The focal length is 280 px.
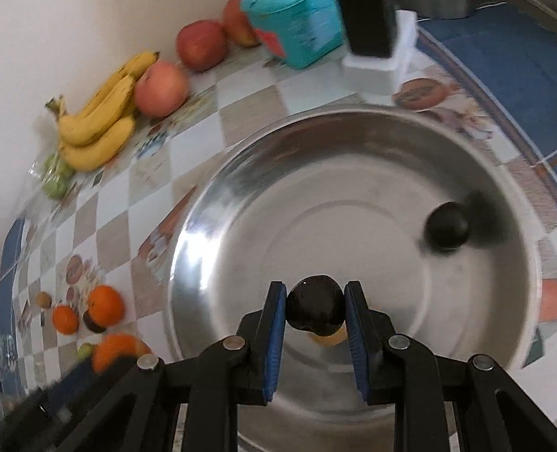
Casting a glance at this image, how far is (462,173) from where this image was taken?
146mm

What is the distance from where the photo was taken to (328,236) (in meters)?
0.188

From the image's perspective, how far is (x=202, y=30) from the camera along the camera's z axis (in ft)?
0.955

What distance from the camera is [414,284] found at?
155 millimetres

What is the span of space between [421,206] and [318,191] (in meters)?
0.074

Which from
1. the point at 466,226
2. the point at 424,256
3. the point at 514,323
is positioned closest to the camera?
the point at 514,323

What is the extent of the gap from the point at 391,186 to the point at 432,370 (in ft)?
0.465

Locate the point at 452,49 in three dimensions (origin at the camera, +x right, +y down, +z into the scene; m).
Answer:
(0.171, -0.181, 0.204)

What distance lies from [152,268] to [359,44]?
26.5 centimetres

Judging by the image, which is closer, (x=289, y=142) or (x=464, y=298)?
(x=464, y=298)

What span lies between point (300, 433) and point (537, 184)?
233 mm

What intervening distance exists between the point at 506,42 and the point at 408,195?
0.790 feet

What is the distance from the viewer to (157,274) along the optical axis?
0.236 meters

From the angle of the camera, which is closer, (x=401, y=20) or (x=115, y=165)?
(x=401, y=20)

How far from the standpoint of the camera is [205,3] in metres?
0.314

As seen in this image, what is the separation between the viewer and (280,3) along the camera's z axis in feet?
0.629

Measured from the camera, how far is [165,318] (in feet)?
0.578

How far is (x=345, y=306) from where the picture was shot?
0.117m

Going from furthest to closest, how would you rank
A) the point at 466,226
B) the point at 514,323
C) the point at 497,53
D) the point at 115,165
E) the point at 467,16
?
the point at 115,165 → the point at 467,16 → the point at 497,53 → the point at 466,226 → the point at 514,323

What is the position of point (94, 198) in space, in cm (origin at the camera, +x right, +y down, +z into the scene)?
(-25.3, -3.5, 32.5)

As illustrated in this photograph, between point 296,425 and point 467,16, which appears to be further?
point 467,16

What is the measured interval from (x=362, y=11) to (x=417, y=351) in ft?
0.696

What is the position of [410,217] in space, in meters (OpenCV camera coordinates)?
(0.086, -0.005, 0.170)
